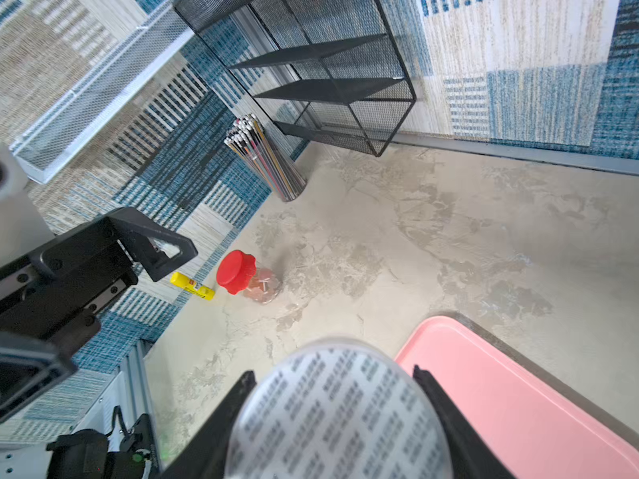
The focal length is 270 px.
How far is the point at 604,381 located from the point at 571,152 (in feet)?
0.960

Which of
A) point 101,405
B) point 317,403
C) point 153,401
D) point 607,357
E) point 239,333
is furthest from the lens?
point 101,405

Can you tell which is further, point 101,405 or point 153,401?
point 101,405

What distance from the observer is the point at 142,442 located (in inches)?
20.61

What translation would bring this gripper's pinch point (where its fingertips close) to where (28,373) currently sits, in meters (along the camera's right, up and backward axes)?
(-0.159, -0.016, -0.056)

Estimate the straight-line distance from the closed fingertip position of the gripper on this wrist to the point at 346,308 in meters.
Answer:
0.342

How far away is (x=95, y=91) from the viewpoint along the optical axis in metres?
0.511

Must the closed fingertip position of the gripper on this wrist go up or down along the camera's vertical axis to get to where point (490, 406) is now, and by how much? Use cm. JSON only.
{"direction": "down", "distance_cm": 11.3}

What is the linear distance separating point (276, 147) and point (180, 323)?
0.451m

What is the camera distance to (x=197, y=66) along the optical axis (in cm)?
62.4

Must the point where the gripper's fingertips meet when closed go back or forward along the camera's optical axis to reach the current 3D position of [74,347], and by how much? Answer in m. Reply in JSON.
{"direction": "forward", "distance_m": 0.104}

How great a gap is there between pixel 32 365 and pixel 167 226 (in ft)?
1.996

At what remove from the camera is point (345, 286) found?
0.455m

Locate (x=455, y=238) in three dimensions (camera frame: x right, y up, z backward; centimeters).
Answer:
(20.2, 0.2, -38.7)

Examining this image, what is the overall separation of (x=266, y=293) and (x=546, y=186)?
1.558ft

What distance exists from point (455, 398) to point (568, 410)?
3.87 inches

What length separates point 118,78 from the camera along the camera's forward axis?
0.518 m

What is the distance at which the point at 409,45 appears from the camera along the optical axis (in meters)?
0.423

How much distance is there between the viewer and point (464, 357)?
305 millimetres

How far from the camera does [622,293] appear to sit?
0.258 meters

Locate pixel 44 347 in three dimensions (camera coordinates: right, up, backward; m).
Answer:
(-0.135, -0.050, -0.141)

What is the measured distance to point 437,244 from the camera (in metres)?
0.398

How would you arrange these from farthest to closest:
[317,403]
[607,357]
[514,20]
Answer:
[514,20] → [607,357] → [317,403]

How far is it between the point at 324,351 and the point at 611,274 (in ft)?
1.207

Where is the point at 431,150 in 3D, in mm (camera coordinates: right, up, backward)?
(215, 159, -500)

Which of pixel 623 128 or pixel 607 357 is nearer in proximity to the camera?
pixel 607 357

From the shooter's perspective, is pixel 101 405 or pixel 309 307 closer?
pixel 309 307
